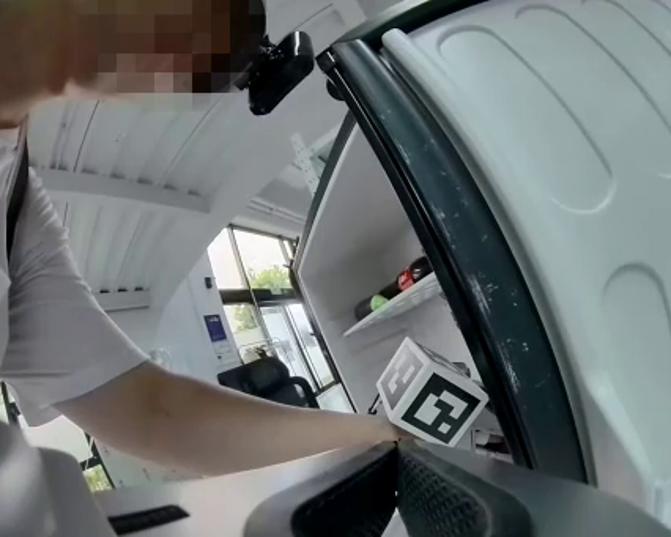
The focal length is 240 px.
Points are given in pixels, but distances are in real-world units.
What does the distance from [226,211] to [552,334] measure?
254.1 cm

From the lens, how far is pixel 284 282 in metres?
5.699

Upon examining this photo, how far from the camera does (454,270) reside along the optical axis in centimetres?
9.8

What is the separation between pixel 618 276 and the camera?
5.4 centimetres

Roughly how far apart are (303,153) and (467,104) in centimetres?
103.5

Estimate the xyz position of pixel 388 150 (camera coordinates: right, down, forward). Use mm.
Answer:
(25, -63, 122)

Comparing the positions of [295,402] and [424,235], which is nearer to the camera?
[424,235]

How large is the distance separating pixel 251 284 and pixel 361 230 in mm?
4813

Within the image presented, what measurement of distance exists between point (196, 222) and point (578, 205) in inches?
108.48

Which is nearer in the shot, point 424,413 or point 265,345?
point 424,413

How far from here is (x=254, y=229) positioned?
18.886 feet

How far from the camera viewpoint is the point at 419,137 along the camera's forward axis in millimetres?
110

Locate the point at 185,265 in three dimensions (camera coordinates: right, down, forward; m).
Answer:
(-1.737, -0.092, 2.703)

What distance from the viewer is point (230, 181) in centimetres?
213.9

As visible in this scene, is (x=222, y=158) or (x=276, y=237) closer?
(x=222, y=158)

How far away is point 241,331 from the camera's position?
4148 millimetres

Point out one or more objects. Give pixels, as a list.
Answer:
- fridge door (649,235)

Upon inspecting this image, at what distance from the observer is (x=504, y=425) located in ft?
0.248
